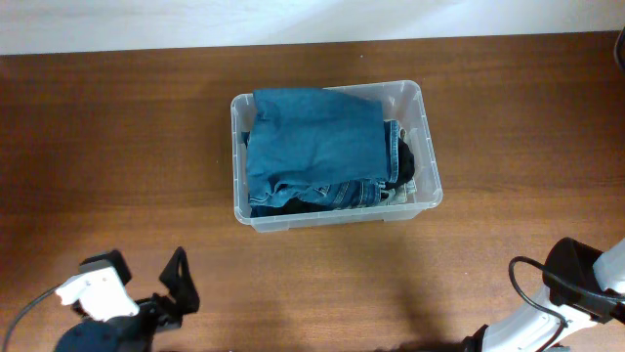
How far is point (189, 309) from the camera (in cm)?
55.9
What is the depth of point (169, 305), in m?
0.555
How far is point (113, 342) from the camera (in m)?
0.412
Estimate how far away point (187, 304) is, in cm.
55.2
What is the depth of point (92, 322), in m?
0.427
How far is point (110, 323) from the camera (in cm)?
42.7
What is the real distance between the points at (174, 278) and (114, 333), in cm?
11.4
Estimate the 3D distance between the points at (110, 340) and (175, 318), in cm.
12.5
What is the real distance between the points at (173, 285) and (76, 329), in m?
0.128
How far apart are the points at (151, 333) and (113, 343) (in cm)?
11.3
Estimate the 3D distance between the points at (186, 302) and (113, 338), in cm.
13.7
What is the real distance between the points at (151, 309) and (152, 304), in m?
0.010
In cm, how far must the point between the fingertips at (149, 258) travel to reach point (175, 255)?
6.2
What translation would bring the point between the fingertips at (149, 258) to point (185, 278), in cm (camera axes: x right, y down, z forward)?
5.7, 1.9, -3.1
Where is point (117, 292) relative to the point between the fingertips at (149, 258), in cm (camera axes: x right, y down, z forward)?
-1.0, 2.6, -7.8
